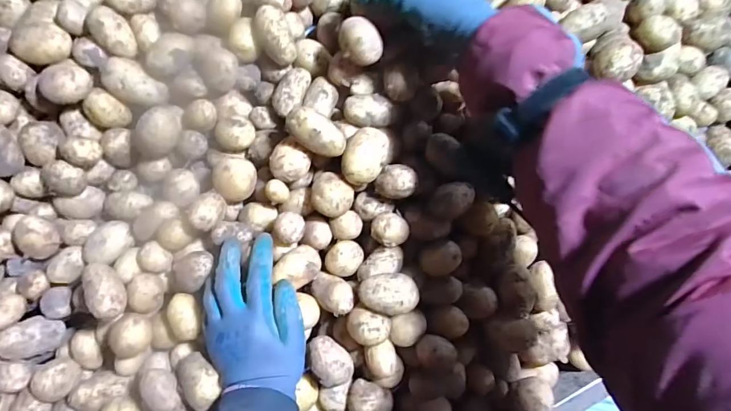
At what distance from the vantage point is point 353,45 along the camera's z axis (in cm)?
40.0

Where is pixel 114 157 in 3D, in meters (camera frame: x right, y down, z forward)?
(-0.287, -0.054, 0.452)

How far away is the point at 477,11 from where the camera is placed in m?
0.34

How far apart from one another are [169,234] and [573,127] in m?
0.40

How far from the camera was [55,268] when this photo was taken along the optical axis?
450 millimetres

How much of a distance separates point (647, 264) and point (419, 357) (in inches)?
10.68

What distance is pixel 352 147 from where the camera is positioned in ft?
1.38

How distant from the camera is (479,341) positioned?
478mm

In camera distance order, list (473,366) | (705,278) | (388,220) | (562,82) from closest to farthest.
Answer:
(705,278) < (562,82) < (388,220) < (473,366)

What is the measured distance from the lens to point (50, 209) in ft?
1.52

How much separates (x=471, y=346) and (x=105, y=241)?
0.45 m

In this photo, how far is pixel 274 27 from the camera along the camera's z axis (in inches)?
16.79

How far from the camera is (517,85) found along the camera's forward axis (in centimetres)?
30.8

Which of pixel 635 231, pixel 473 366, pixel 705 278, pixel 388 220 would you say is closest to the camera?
pixel 705 278

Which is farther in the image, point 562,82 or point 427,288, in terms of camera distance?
point 427,288

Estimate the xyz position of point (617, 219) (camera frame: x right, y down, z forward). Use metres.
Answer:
(0.161, 0.009, 0.252)

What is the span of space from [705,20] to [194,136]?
0.67 metres

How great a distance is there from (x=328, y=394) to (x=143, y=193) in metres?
0.33

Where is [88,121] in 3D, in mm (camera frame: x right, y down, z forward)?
(-315, -96, 450)

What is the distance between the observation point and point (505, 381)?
0.48 meters

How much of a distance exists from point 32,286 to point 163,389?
7.73 inches

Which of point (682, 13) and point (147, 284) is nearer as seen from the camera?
point (147, 284)
